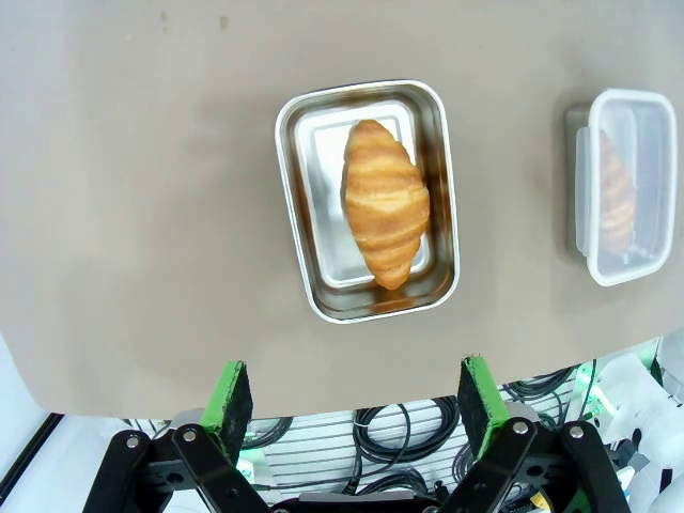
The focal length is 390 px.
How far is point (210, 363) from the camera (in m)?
0.387
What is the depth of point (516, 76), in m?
0.310
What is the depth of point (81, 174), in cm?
31.0
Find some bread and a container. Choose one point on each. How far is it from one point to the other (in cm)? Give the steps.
Bread: pixel (386, 192), depth ~ 29.3 cm
Container: pixel (314, 123), depth ~ 31.5 cm
Gap across the image ~ 8.6 cm
Depth gap = 31.5 - 29.3 = 2.2 cm
Straight-line distance = sqrt(gap across the image**2 + depth gap**2) = sqrt(8.6**2 + 2.2**2) = 8.9 cm
